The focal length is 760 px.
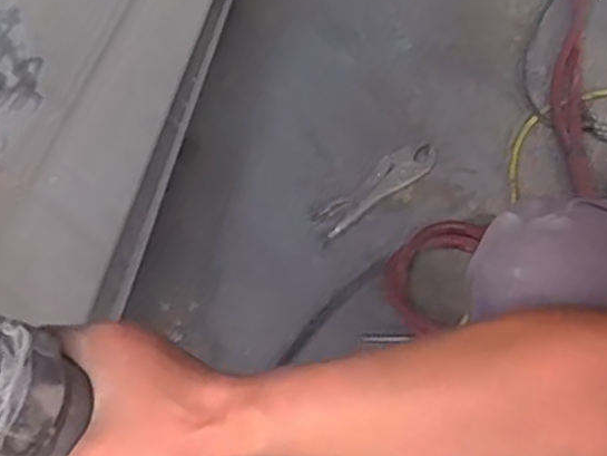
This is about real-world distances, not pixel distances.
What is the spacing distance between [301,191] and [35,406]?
70.9 cm

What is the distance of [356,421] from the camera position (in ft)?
1.315

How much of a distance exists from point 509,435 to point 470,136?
2.406ft

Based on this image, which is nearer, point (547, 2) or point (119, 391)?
point (119, 391)

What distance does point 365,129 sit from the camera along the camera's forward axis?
1.102 m

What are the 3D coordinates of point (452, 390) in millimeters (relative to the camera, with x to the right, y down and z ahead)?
(76, 83, 388)

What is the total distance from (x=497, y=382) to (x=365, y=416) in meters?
0.070

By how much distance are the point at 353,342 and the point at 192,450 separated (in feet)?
1.896

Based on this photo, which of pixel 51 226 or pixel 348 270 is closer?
pixel 51 226

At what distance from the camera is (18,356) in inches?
14.32

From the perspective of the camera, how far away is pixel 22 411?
365 mm

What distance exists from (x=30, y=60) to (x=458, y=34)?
0.811 meters

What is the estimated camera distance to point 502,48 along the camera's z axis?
1168 millimetres

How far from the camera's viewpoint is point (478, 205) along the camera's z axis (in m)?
1.020

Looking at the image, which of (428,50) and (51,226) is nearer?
(51,226)

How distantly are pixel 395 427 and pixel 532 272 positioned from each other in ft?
0.417

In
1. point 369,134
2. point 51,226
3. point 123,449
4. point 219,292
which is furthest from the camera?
point 369,134

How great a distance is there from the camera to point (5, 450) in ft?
1.188

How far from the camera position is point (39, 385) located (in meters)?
0.374

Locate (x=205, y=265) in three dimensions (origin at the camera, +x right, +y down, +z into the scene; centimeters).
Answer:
(-12.0, 4.6, 97.9)

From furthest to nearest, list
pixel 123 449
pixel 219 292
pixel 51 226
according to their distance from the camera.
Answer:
pixel 219 292
pixel 51 226
pixel 123 449

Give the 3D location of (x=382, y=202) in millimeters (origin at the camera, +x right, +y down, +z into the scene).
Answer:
(109, -35, 1041)

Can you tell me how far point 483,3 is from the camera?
1217 millimetres
